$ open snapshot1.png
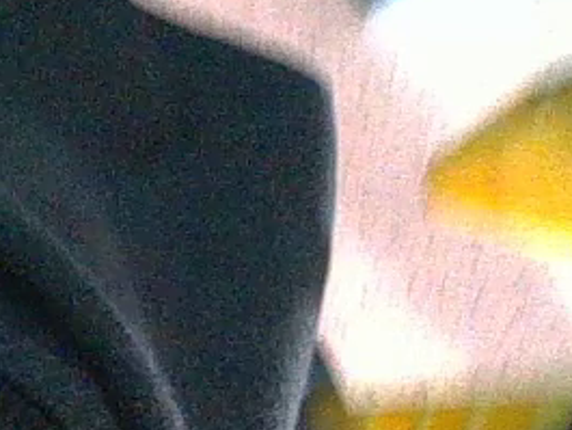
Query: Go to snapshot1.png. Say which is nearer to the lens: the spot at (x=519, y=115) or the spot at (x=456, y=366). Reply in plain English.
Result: The spot at (x=519, y=115) is nearer.
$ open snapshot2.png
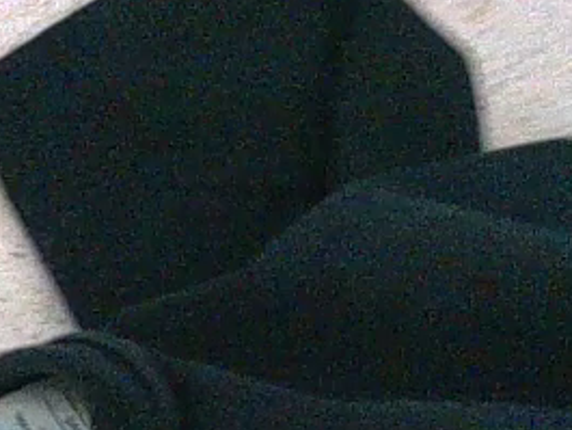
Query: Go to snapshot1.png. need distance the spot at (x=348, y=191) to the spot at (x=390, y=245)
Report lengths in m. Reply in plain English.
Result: roughly 0.028 m
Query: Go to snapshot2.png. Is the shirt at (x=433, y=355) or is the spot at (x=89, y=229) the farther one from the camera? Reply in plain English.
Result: I'd go with the spot at (x=89, y=229).
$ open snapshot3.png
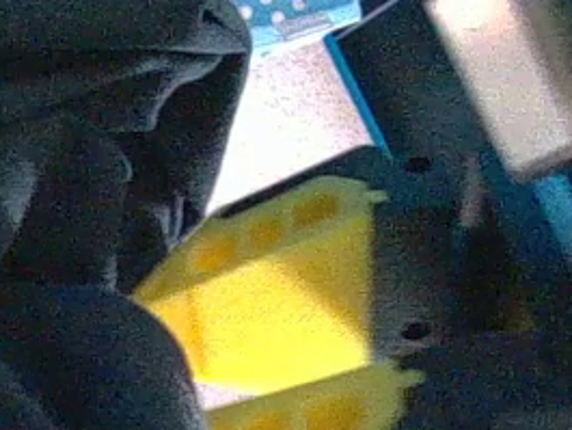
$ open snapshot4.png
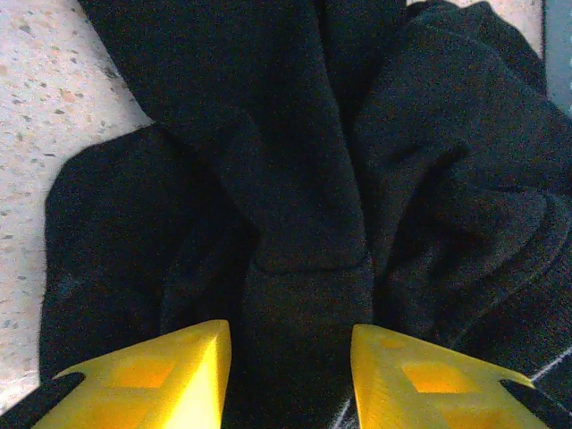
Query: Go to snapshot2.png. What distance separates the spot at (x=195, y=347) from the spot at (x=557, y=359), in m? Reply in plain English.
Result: Around 0.068 m, point to point.
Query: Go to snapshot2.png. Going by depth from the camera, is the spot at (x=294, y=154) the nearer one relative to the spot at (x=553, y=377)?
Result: No
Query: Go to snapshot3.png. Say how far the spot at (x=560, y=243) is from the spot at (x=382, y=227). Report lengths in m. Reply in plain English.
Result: 0.035 m or so.
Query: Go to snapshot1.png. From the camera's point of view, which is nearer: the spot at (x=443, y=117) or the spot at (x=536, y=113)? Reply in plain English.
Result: The spot at (x=536, y=113).
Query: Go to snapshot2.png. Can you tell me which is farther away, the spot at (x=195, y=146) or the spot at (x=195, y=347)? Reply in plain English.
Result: The spot at (x=195, y=146) is further.
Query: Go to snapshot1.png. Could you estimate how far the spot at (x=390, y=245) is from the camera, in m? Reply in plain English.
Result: The camera is 0.358 m from the spot at (x=390, y=245).
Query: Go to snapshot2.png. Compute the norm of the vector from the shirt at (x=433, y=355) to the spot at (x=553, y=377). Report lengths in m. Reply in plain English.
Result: Somewhere around 0.021 m.
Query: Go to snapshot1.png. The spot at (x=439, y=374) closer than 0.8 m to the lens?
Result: Yes
